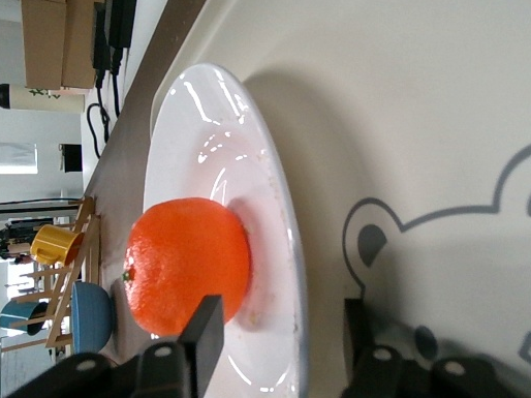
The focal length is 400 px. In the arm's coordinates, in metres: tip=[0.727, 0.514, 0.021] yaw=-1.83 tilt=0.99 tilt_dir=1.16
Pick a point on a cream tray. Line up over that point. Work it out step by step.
Cream tray: pixel (443, 80)
Going straight down, the gripper lands at: (321, 310)
Gap right in the picture ≈ 0.065 m
Gap up in the picture ≈ 0.088 m
Picture right, in the arm's axes = (cos(yaw), sin(yaw)) = (cos(-1.83), sin(-1.83)) = (-0.256, -0.967)
Picture up, in the arm's axes = (-sin(yaw), cos(yaw)) = (0.967, -0.256)
Move = gap right × picture right + gap up × picture up = 0.065 × (-0.256, -0.967) + 0.088 × (0.967, -0.256) = (0.068, -0.085) m
New position = tip + move = (0.727, 0.514) + (0.068, -0.085) = (0.795, 0.429) m
Length of the move = √(0.068² + (-0.085)²) = 0.109 m
Lined up before the move (within 0.02 m)? 0.109 ≥ 0.02, so no
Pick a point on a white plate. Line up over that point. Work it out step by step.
White plate: pixel (201, 145)
Going straight down, the gripper lands at: (321, 310)
Gap right in the picture ≈ -0.103 m
Gap up in the picture ≈ 0.078 m
Picture right, in the arm's axes = (cos(yaw), sin(yaw)) = (cos(-1.83), sin(-1.83)) = (-0.256, -0.967)
Picture up, in the arm's axes = (-sin(yaw), cos(yaw)) = (0.967, -0.256)
Move = gap right × picture right + gap up × picture up = -0.103 × (-0.256, -0.967) + 0.078 × (0.967, -0.256) = (0.102, 0.080) m
New position = tip + move = (0.727, 0.514) + (0.102, 0.080) = (0.829, 0.594) m
Length of the move = √(0.102² + 0.080²) = 0.130 m
Lined up before the move (within 0.02 m)? 0.130 ≥ 0.02, so no
